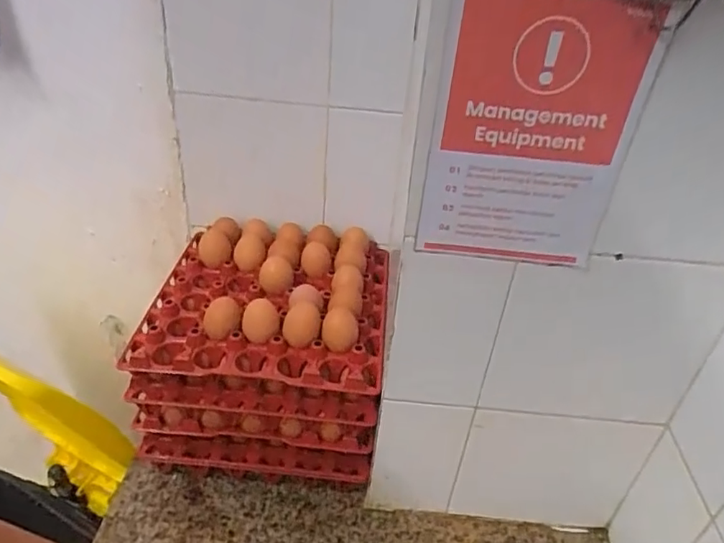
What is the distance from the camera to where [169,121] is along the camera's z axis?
748mm

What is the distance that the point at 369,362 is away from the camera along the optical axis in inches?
24.66

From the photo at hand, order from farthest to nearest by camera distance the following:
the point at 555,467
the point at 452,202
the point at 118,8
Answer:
the point at 118,8, the point at 555,467, the point at 452,202

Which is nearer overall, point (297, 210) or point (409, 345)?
point (409, 345)

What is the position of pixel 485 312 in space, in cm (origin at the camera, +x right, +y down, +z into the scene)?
(11.3, 3.8, 51.1)

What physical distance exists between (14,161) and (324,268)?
485mm

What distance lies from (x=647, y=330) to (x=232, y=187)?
63.1 cm

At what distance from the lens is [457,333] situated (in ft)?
1.741

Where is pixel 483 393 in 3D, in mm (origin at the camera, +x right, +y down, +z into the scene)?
(125, 125, 568)

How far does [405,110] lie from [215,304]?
336mm

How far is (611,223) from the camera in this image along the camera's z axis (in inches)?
17.38

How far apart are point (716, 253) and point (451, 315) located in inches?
8.77

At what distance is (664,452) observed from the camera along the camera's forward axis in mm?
612

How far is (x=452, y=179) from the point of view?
16.91 inches

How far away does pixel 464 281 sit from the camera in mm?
488

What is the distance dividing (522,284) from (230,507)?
45.7 centimetres

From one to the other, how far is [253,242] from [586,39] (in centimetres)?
50.9

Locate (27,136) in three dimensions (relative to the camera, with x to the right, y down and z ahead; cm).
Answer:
(-47.3, -19.0, 78.5)

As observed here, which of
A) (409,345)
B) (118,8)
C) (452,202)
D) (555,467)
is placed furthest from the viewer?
(118,8)

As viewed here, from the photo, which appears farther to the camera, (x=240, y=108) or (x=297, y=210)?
(x=297, y=210)

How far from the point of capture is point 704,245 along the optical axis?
45.0 cm

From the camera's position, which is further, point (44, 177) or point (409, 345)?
point (44, 177)

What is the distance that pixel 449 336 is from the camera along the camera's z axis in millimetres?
535
